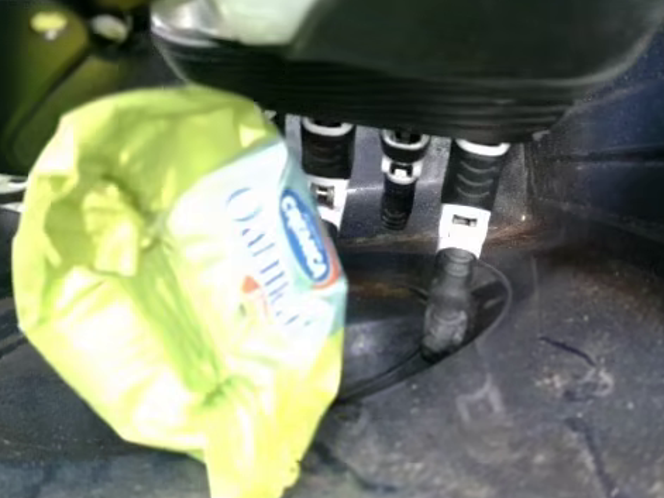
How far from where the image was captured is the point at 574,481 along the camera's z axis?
0.057 metres

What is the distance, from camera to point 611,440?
6.3 centimetres

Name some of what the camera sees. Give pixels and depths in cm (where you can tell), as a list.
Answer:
- oven floor (571, 464): 6.1 cm
- biscuit packet (174, 302)

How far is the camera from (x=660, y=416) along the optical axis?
0.065 metres

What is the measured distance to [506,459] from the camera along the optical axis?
6.6 cm

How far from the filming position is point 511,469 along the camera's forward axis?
0.208 feet

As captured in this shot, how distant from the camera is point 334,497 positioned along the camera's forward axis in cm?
6.5

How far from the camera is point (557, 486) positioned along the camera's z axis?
57mm

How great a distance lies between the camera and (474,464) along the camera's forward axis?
0.219 ft
